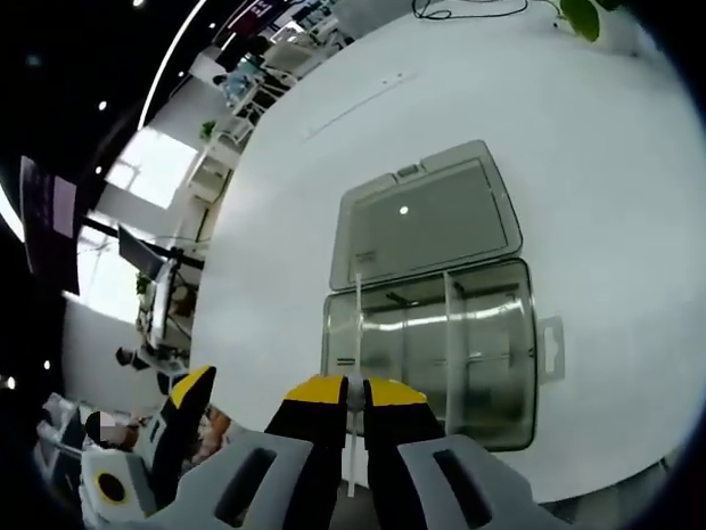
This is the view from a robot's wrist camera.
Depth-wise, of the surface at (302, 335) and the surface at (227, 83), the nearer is the surface at (302, 335).
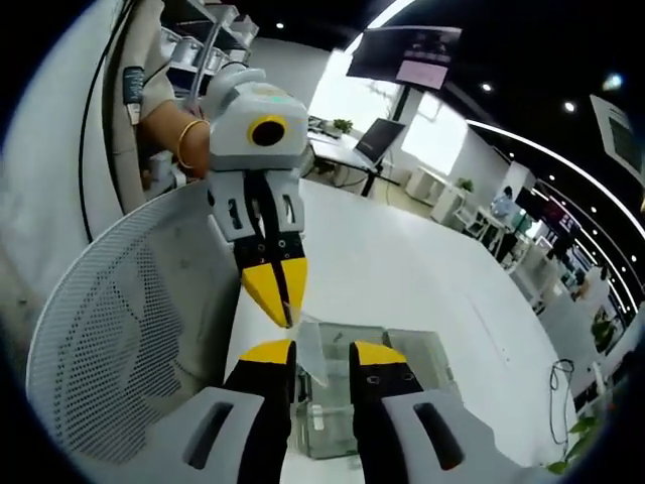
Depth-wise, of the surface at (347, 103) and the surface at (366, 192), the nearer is the surface at (366, 192).
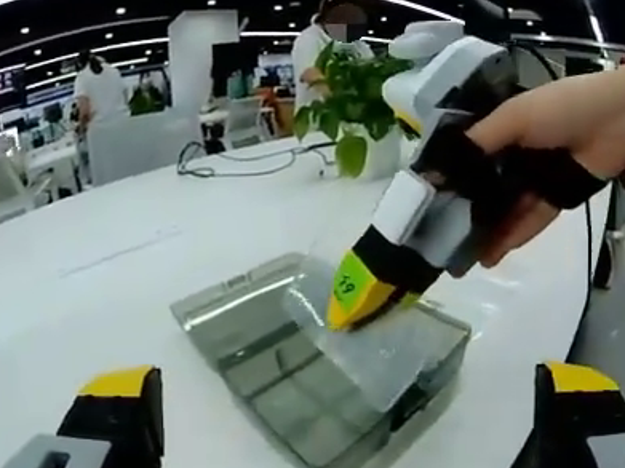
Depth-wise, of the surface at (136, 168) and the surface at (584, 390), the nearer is the surface at (584, 390).
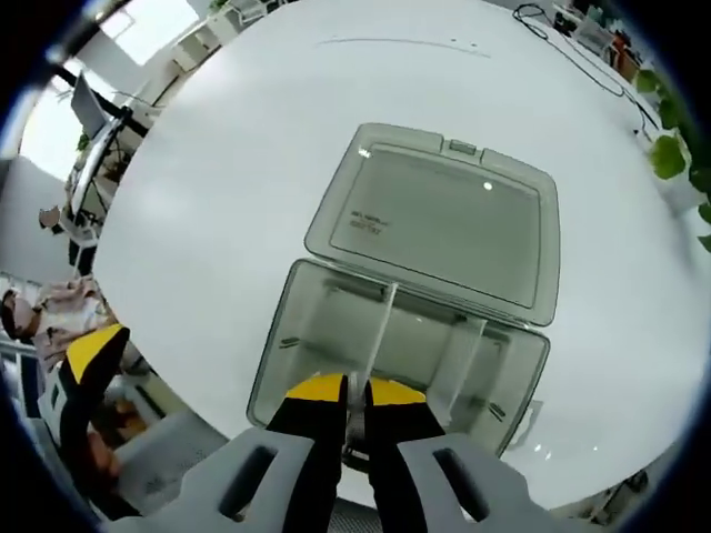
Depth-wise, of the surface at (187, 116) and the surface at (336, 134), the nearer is the surface at (336, 134).
